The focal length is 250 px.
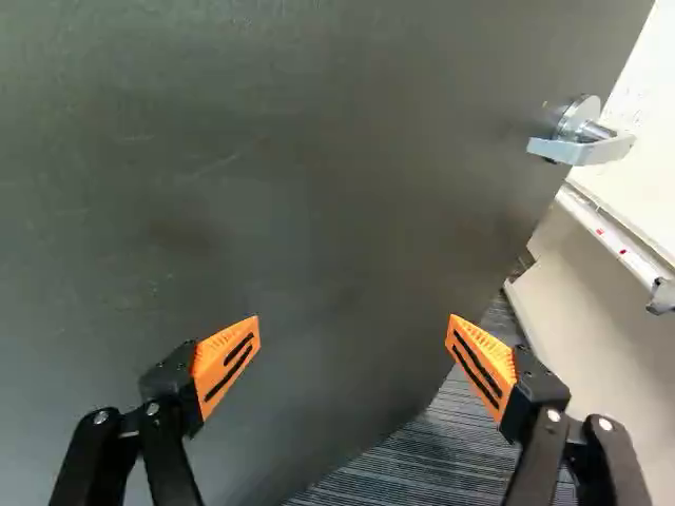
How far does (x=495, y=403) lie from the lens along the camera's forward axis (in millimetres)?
124

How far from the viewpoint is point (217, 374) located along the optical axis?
135mm

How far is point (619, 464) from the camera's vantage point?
0.080m

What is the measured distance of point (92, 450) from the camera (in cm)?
8.6

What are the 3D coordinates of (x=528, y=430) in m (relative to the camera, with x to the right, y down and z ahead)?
(0.073, 0.067, 0.099)

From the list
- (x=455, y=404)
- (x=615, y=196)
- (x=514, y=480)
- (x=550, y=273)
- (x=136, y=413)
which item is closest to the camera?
(x=514, y=480)

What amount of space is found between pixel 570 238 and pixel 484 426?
939mm

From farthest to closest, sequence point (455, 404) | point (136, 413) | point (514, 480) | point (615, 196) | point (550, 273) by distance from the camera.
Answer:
1. point (550, 273)
2. point (455, 404)
3. point (615, 196)
4. point (136, 413)
5. point (514, 480)

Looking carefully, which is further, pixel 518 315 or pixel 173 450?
pixel 518 315

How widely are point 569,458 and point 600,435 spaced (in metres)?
0.020

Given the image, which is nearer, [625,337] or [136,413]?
[136,413]

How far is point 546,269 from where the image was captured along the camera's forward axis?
1.265 metres

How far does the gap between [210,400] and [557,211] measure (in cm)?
190.2

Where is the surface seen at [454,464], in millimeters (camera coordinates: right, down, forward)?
(370, 692, 852)

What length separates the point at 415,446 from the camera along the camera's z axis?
0.889 metres

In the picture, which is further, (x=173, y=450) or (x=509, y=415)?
(x=509, y=415)

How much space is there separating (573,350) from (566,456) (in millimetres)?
1245

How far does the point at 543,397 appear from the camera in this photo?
4.27 inches

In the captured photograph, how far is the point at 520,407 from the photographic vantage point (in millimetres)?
108

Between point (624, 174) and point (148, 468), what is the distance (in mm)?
1222

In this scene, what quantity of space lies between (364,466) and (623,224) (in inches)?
44.60

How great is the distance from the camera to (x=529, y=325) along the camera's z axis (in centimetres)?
123.2

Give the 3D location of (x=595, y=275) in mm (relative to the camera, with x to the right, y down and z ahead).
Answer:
(997, 48, 986)
